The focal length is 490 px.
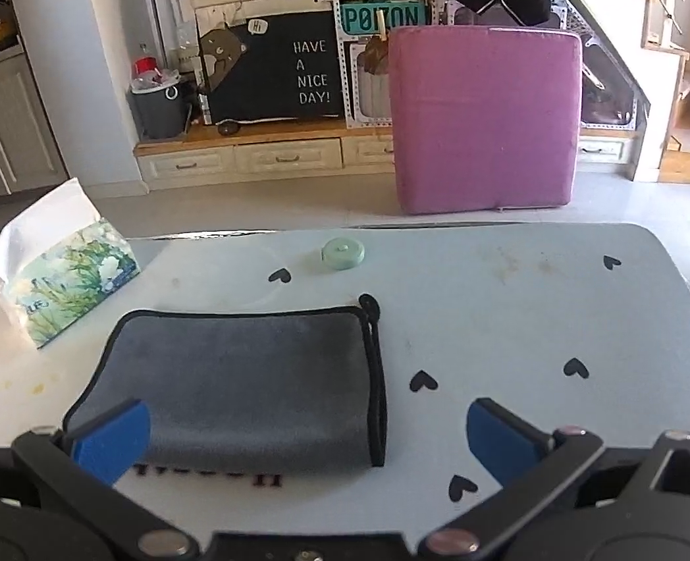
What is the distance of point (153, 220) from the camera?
2034 millimetres

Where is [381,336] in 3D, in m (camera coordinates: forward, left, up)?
(0.496, -0.037, -0.057)

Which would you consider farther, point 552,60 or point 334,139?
point 334,139

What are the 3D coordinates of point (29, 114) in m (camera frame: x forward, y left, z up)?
(1.964, 1.556, 0.832)

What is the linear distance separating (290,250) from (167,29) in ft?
6.903

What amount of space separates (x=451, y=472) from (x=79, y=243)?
486mm

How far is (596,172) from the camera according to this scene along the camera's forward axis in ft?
6.952

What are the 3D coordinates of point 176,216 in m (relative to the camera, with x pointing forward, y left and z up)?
(2.032, 0.733, 0.281)

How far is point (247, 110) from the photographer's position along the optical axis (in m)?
2.056

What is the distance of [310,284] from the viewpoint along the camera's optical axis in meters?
0.565

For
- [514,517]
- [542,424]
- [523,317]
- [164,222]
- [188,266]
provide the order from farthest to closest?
[164,222] → [188,266] → [523,317] → [542,424] → [514,517]

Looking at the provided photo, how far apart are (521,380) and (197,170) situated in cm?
200.7

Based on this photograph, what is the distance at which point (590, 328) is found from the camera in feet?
1.568

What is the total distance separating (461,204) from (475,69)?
21.26 inches

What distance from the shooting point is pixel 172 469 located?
1.278ft

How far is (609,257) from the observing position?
1.850ft

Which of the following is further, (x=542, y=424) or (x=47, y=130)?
(x=47, y=130)

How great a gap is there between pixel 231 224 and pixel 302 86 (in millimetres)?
665

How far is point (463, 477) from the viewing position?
37.2 cm

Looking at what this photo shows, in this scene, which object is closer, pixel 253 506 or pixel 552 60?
pixel 253 506

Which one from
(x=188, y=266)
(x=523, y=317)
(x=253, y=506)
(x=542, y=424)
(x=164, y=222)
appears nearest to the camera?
(x=253, y=506)

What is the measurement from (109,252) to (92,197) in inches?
79.23

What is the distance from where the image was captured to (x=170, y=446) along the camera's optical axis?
38.4 centimetres
